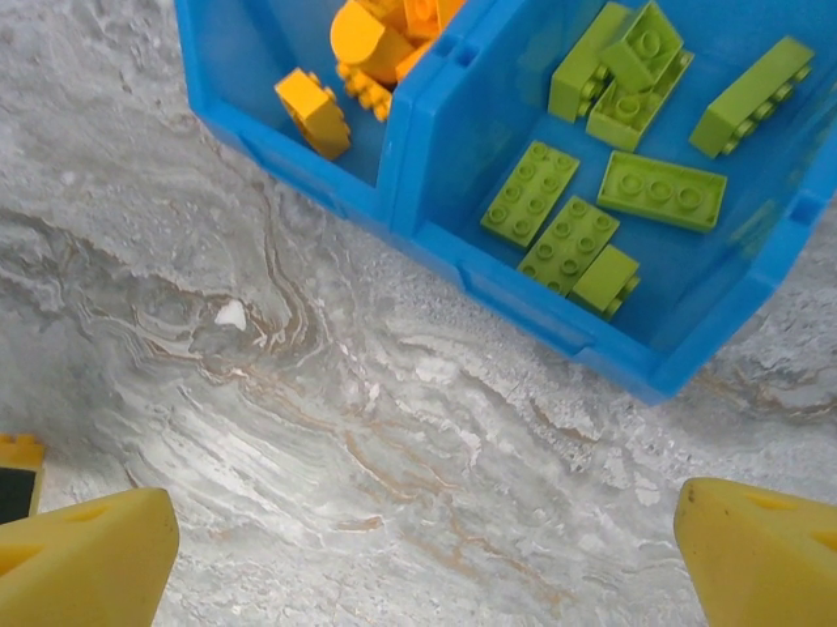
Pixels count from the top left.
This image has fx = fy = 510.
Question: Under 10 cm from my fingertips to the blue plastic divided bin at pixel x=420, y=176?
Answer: No

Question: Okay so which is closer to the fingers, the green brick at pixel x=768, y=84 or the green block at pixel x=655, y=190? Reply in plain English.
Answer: The green block is the nearer one.

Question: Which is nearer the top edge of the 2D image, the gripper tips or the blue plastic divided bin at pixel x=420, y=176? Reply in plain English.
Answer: The blue plastic divided bin at pixel x=420, y=176 is nearer the top of the 2D image than the gripper tips.

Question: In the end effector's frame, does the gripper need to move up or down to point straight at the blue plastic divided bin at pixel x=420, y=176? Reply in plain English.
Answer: Go up.

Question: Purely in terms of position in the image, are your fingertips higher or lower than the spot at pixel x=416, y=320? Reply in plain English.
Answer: In the image, the fingertips appear lower than the spot at pixel x=416, y=320.

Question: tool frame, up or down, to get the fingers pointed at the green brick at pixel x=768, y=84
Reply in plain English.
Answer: Shift up.

